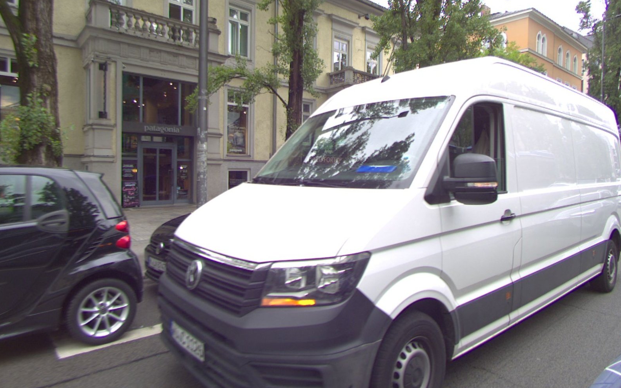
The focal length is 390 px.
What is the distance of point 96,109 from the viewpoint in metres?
12.3

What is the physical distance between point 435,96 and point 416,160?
56cm

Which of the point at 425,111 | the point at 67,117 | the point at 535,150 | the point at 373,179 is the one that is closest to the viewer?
the point at 373,179

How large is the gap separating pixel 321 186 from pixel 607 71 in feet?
135

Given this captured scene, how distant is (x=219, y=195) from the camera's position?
3229 millimetres

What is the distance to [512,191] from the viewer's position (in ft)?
10.3

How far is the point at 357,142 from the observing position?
4500mm

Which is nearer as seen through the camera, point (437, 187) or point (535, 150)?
point (437, 187)

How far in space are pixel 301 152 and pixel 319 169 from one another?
1137 mm

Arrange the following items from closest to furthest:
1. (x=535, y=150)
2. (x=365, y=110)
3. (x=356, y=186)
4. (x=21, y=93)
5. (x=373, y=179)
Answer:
(x=373, y=179)
(x=356, y=186)
(x=365, y=110)
(x=535, y=150)
(x=21, y=93)

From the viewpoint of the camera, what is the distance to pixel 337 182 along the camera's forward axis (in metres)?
2.53

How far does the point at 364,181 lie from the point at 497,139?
1.54 metres

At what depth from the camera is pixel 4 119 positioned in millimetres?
7033

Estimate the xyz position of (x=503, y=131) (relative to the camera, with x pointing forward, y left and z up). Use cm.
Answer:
(320, -159, 49)

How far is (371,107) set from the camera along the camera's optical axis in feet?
10.0

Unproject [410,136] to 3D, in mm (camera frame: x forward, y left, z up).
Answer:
(2390, -614, 340)

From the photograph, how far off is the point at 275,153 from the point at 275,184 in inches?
40.9

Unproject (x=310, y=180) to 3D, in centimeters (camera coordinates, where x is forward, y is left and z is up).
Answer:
(280, 0, 10)

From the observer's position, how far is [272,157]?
12.6 feet

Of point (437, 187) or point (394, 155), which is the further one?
point (394, 155)

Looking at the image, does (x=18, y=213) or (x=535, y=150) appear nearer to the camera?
(x=535, y=150)

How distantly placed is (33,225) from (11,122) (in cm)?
547

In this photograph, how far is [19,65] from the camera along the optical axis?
7279 mm
